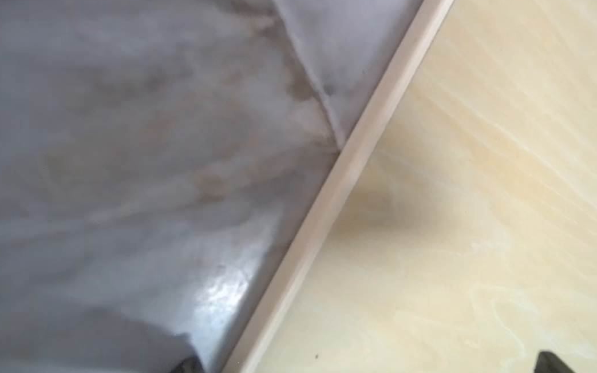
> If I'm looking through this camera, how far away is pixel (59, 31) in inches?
2.8 inches.
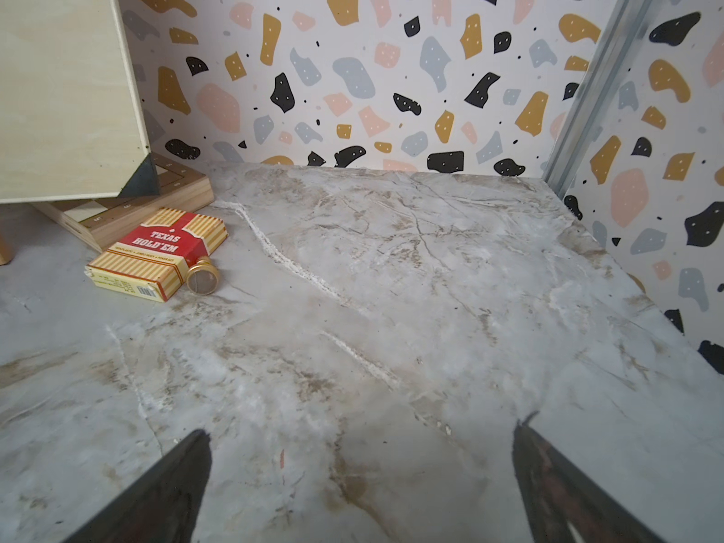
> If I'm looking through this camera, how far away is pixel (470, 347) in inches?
9.2 inches.
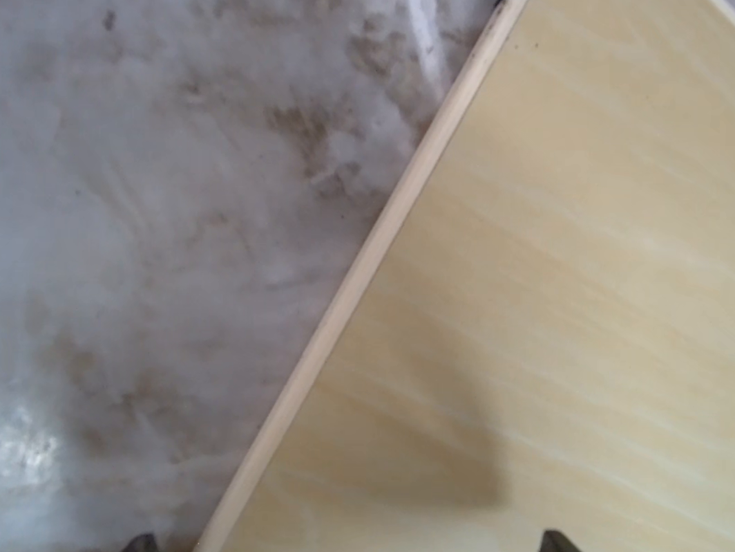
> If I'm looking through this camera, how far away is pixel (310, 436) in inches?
3.8 inches.
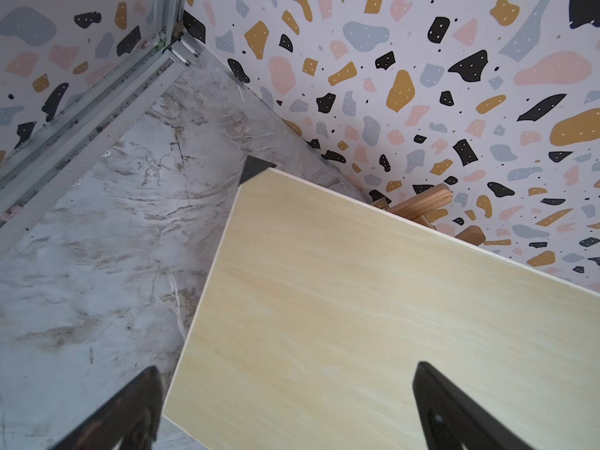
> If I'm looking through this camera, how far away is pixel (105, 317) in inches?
11.4 inches.
